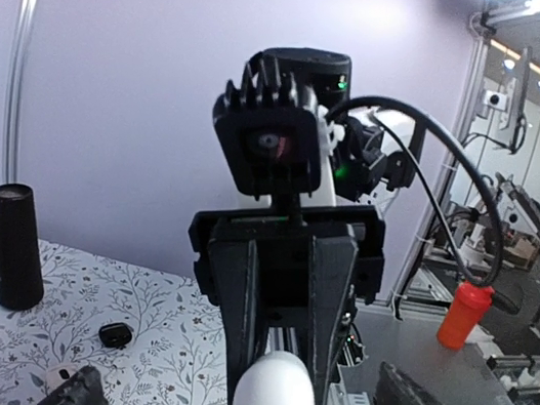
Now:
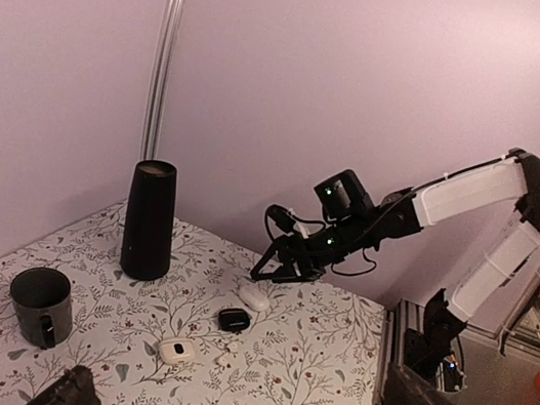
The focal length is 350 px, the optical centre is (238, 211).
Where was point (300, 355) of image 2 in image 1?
[189, 358]
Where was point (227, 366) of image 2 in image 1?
[117, 383]
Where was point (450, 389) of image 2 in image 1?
[353, 362]
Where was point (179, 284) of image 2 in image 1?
[56, 308]
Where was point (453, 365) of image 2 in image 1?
[349, 339]
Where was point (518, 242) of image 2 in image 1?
[387, 210]
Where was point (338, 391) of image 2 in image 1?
hidden
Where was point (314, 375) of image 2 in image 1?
[207, 376]
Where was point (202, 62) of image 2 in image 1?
[54, 76]
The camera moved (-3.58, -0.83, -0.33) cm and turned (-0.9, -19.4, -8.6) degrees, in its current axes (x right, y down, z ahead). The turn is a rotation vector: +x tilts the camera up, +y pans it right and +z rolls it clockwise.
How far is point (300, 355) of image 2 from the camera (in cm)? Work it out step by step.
Match in image 1: (189, 358)
Lens distortion: too large to triangulate
Estimated depth ≈ 54.8 cm
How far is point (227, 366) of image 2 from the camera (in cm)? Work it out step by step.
Match in image 1: (117, 383)
Lens distortion: too large to triangulate
Estimated depth ≈ 49.8 cm
